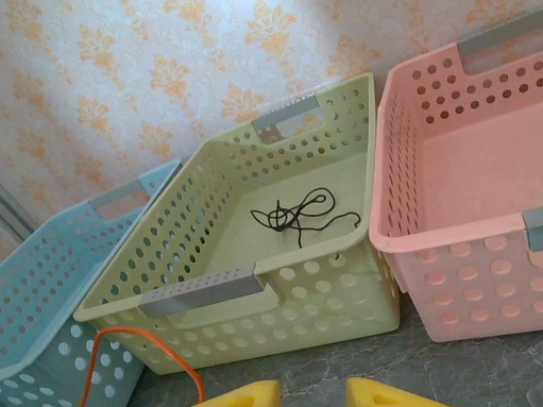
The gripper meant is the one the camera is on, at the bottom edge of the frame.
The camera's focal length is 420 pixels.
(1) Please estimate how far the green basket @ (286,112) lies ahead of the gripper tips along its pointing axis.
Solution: About 407 mm, forward only.
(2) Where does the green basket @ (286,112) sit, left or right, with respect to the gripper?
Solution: Left, that's it.
